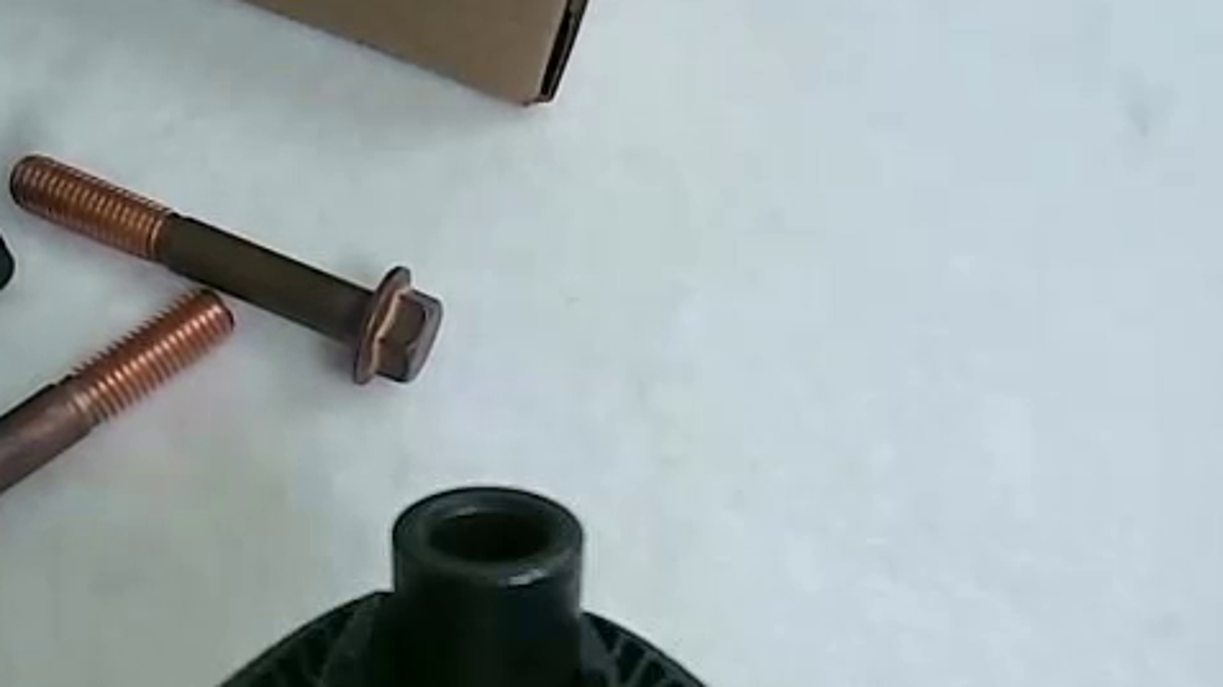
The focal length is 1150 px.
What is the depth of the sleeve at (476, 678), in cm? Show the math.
Actual size ≈ 2.2 cm
Endpoints: (389, 674), (586, 683)
Size in pixels = √((586 - 389)² + (683 - 674)²) = 197 px
Depth = focal length · actual size / size in pixels = 1150 · 2.2 / 197 = 12.8 cm
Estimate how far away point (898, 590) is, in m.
0.202
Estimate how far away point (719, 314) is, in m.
0.214
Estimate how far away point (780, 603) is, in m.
0.198
